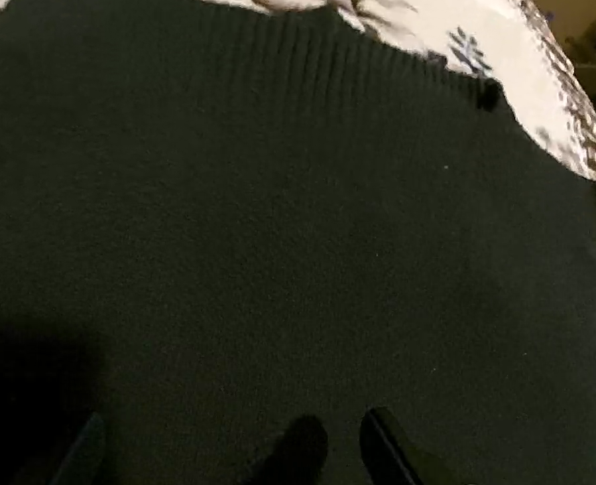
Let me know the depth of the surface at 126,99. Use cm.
13.8
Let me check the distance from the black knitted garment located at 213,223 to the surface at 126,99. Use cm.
6.0
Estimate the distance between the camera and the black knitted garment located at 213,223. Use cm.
13.2
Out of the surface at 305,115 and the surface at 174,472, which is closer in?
surface at 174,472
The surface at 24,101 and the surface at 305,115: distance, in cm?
11.0
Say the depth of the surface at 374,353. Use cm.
13.7
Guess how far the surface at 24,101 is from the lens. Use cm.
12.4
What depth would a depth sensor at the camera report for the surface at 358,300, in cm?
14.2
